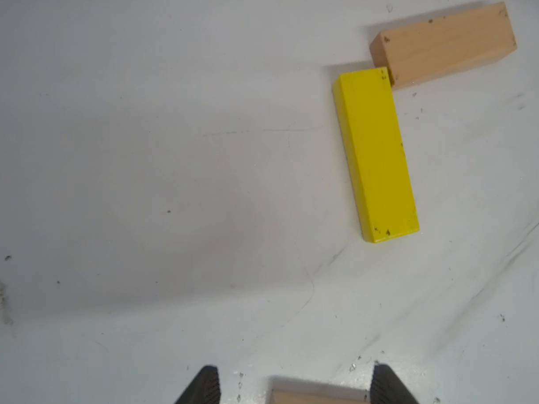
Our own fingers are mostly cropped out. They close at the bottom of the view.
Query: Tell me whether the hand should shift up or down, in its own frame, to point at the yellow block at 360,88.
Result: Up.
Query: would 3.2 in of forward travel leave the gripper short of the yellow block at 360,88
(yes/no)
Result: Yes.
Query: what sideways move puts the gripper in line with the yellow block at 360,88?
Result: 35 mm to the right.
